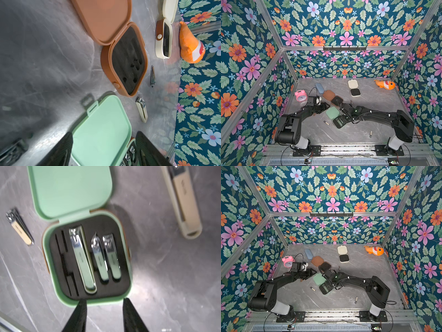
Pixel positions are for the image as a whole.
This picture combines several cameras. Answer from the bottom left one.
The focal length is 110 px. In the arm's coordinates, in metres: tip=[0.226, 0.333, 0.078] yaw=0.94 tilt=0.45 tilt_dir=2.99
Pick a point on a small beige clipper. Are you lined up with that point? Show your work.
Small beige clipper: at (19, 226)
Where the gripper would land: (107, 279)
Gap right in the image ≈ -0.134 m
Gap up in the image ≈ 0.065 m
Image right, in the arm's axes = (cos(yaw), sin(yaw)) = (cos(0.94), sin(0.94)) = (0.590, 0.808)
Image up, in the arm's axes = (-sin(yaw), cos(yaw)) = (-0.808, 0.590)
Move = gap right * image right + gap up * image up = -0.134 * (0.590, 0.808) + 0.065 * (-0.808, 0.590) = (-0.132, -0.070) m
Goal = tip + move = (0.226, 0.333) + (-0.132, -0.070) = (0.094, 0.263) m
Length of the move = sqrt((-0.132)^2 + (-0.070)^2) = 0.149 m
Lined up (within 0.02 m)? 0.149 >= 0.02, so no
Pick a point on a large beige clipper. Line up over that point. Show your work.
Large beige clipper: at (180, 192)
Where the gripper would land: (107, 279)
Gap right in the image ≈ 0.076 m
Gap up in the image ≈ 0.095 m
Image right, in the arm's axes = (cos(yaw), sin(yaw)) = (cos(0.94), sin(0.94)) = (0.590, 0.808)
Image up, in the arm's axes = (-sin(yaw), cos(yaw)) = (-0.808, 0.590)
Move = gap right * image right + gap up * image up = 0.076 * (0.590, 0.808) + 0.095 * (-0.808, 0.590) = (-0.032, 0.117) m
Goal = tip + move = (0.226, 0.333) + (-0.032, 0.117) = (0.194, 0.450) m
Length of the move = sqrt((-0.032)^2 + 0.117^2) = 0.121 m
Already lined up (within 0.02 m)? 0.121 >= 0.02, so no
